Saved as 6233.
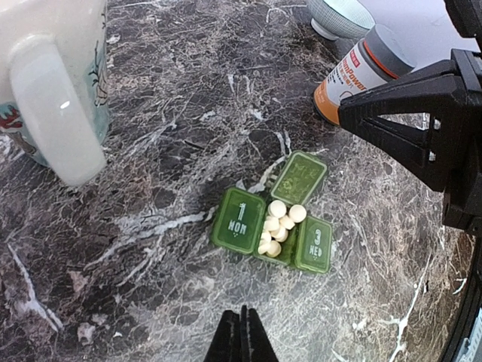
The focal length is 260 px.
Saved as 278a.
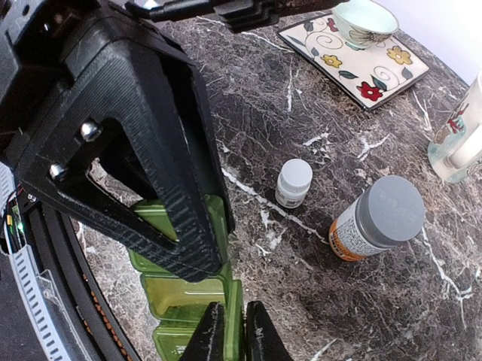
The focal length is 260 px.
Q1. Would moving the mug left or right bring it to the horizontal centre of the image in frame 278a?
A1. Left.

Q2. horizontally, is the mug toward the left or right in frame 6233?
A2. Left.

